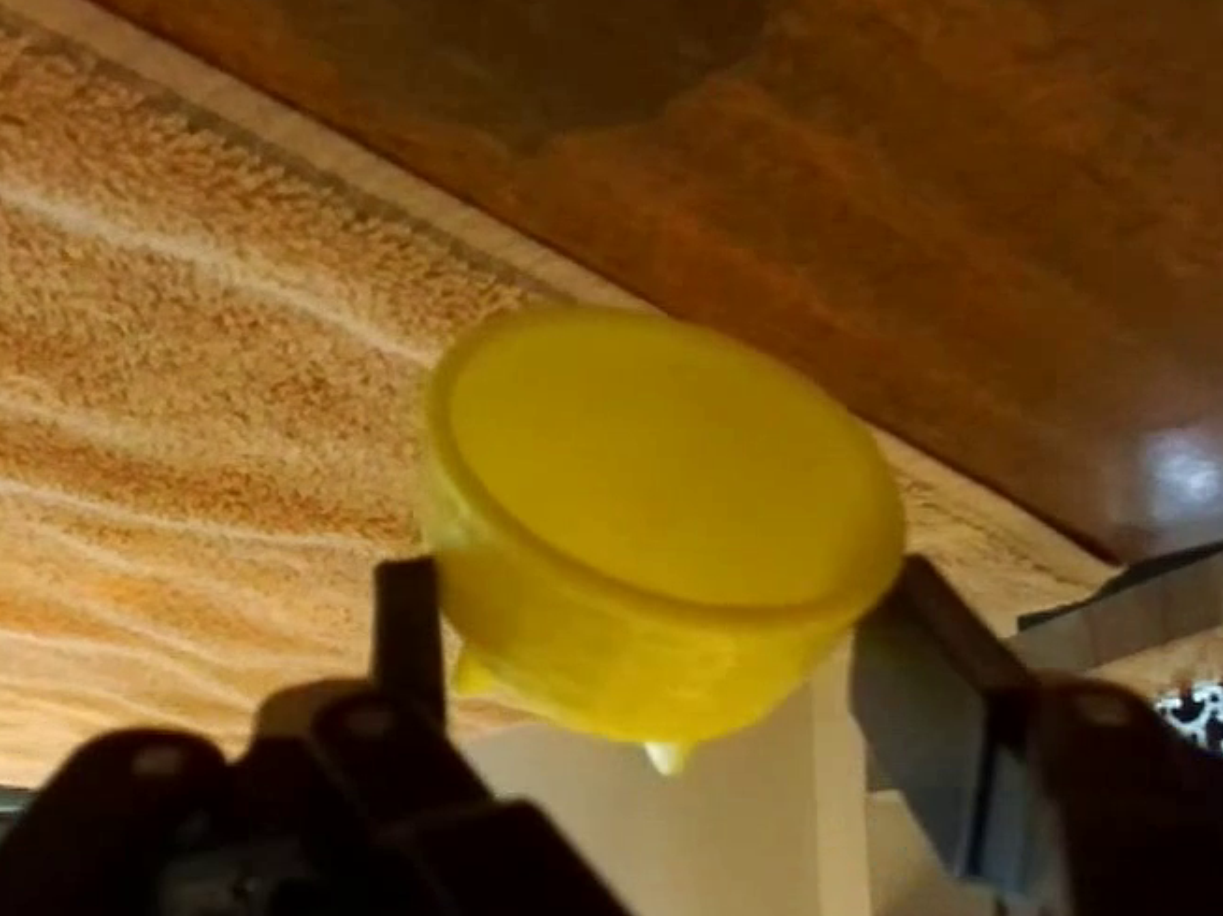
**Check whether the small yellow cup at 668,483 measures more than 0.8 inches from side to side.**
Yes

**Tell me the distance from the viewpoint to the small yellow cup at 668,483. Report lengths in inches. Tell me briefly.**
Roughly 6.1 inches from the viewpoint.

